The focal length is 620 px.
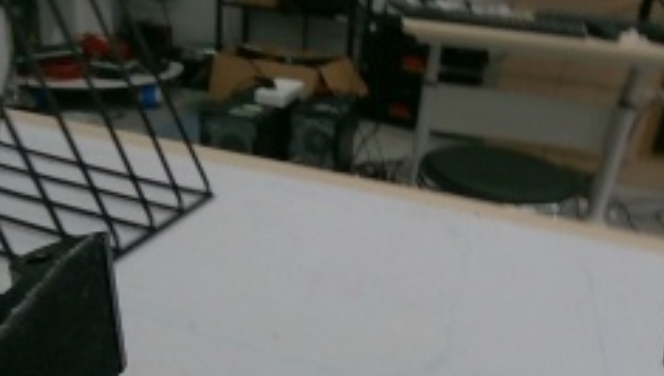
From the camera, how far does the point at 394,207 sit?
43.0 centimetres

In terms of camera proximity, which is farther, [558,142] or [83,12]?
[83,12]

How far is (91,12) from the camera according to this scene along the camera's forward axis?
2830 mm

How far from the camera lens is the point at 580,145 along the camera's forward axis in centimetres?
192.9

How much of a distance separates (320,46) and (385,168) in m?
1.256

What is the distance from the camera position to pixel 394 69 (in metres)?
2.905

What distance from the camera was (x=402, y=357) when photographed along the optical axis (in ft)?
0.895

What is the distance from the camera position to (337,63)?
2783 mm

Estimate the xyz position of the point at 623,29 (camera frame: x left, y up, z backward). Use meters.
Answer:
(-0.747, 0.403, -1.608)

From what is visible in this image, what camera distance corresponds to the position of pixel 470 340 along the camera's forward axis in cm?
29.1

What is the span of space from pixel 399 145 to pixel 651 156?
999mm

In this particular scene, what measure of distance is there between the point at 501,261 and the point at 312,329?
5.58 inches

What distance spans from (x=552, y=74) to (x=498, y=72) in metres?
0.214

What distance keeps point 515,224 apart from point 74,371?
15.27 inches

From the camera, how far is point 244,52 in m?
2.925

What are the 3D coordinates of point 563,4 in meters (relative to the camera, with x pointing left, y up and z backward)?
(-0.861, 0.679, -2.339)

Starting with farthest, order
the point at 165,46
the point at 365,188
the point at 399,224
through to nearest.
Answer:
the point at 165,46 > the point at 365,188 > the point at 399,224

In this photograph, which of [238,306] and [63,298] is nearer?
[63,298]

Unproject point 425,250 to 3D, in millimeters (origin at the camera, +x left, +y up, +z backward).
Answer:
(-57, -39, -375)

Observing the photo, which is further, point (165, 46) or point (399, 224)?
point (165, 46)

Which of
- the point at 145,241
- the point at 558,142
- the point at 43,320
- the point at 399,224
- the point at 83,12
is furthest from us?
the point at 83,12

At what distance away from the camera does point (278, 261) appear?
1.130 feet

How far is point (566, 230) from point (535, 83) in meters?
2.106
